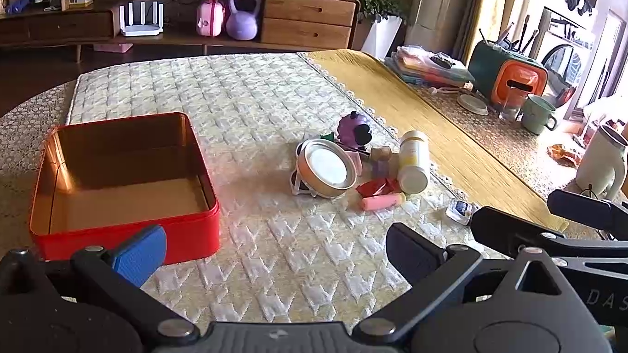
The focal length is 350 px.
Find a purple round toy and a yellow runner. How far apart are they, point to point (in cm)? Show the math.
Purple round toy: pixel (353, 131), depth ≈ 47.8 cm
Yellow runner: pixel (476, 172), depth ≈ 49.7 cm
Difference in the image plane ≈ 22.8 cm
Depth difference = 49.7 - 47.8 = 1.9 cm
Distance = sqrt(difference in the image plane^2 + depth difference^2) = sqrt(22.8^2 + 1.9^2) = 22.9 cm
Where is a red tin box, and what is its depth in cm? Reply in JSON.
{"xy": [110, 179], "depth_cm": 39.0}
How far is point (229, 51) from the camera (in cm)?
193.1
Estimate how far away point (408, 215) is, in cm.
40.1
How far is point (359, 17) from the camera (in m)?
1.743
